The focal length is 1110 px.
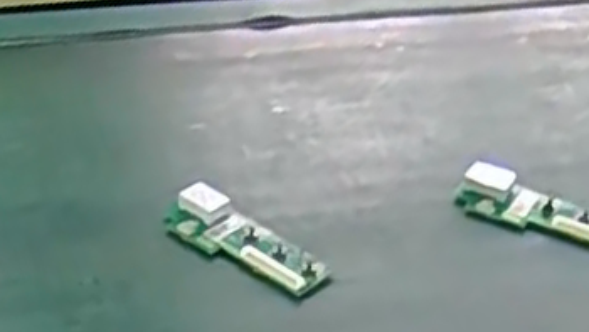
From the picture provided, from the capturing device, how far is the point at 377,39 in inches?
33.12

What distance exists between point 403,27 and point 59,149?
30.4 centimetres

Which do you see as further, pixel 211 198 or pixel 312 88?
pixel 312 88

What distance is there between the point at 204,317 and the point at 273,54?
0.294 m

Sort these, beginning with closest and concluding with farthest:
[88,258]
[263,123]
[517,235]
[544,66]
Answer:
[88,258] → [517,235] → [263,123] → [544,66]

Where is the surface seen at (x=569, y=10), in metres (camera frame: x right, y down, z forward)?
(0.218, -0.122, 0.920)

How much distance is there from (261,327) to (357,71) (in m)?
0.290

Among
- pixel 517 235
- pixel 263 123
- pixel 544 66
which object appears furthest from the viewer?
pixel 544 66

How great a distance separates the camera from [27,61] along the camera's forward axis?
2.532 feet

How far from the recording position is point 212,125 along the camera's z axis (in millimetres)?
713

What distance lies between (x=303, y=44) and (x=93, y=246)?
285 mm

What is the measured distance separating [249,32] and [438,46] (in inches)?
5.49

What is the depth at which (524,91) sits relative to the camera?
78.7cm

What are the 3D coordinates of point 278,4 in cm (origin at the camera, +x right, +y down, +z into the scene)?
(-1.3, -12.7, 88.9)

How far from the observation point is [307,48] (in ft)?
2.685

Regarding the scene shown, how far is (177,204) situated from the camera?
63.0cm

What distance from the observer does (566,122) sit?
0.759 m

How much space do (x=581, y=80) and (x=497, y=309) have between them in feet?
0.941

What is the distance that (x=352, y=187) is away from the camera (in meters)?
0.673

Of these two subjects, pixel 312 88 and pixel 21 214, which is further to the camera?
pixel 312 88

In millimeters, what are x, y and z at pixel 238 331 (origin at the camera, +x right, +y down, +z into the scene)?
(-28, 82, 553)

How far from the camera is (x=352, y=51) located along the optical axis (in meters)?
0.826
